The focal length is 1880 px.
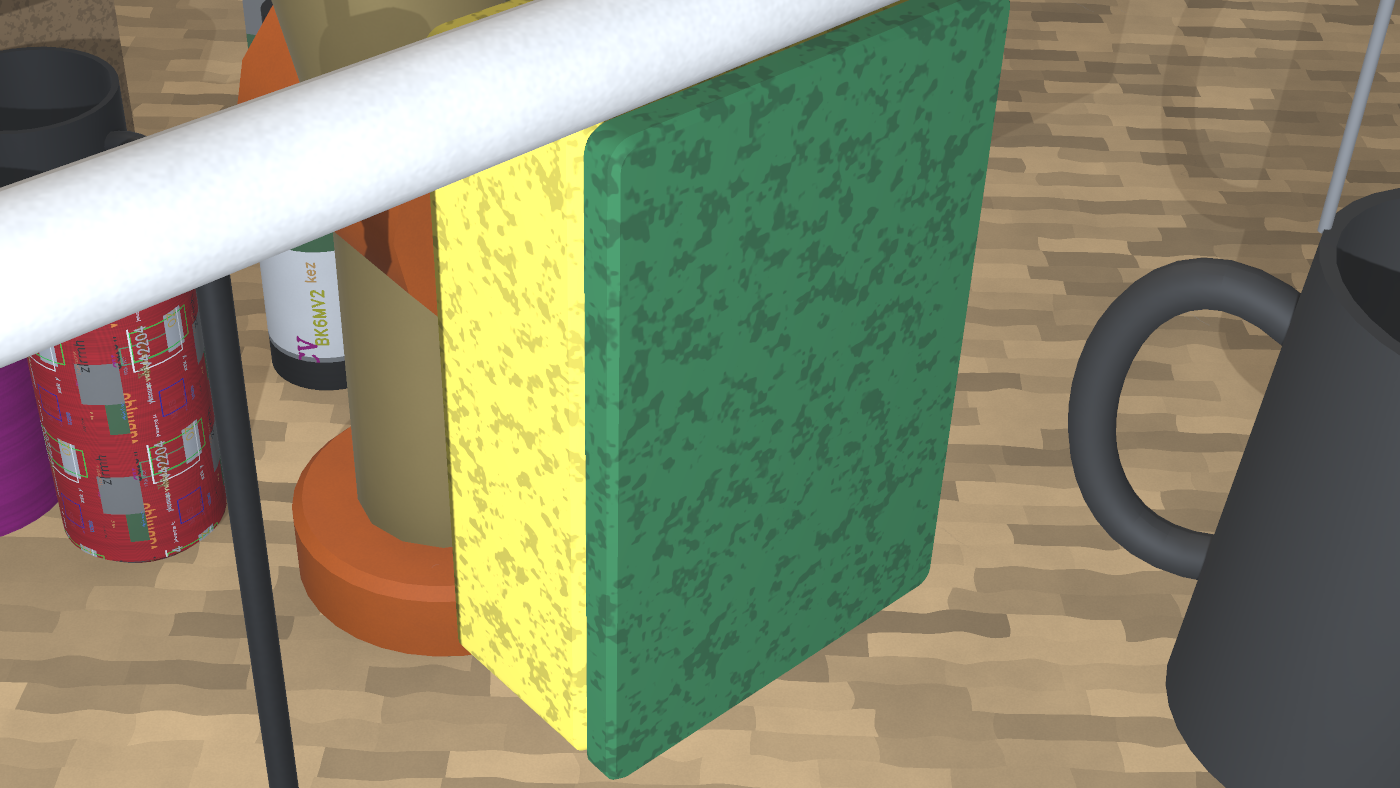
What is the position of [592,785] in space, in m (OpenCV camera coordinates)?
(-0.037, 0.134, 0.645)

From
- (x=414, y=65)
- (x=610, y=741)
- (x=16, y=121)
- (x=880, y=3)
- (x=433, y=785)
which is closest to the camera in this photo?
(x=414, y=65)

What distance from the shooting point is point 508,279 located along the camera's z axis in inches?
8.84

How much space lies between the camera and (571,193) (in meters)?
0.208

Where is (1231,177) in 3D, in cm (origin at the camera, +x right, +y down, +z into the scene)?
(28.1, -11.4, 99.6)

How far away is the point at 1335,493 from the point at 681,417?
0.510 feet

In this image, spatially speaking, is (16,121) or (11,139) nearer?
(11,139)

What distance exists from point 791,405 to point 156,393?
0.482 m

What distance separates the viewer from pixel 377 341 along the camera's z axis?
639mm

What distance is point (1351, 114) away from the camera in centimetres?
32.7

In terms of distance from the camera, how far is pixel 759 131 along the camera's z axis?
0.697 ft

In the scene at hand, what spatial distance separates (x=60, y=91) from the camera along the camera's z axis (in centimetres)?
86.7

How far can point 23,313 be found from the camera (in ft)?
0.484

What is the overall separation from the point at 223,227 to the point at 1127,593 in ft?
2.029

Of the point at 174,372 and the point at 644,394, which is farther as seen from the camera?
the point at 174,372

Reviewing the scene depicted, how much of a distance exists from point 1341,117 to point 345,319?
64.1 cm

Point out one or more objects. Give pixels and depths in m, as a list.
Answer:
- mug (1290, 519): 0.344 m

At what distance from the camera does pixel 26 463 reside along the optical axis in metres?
0.728
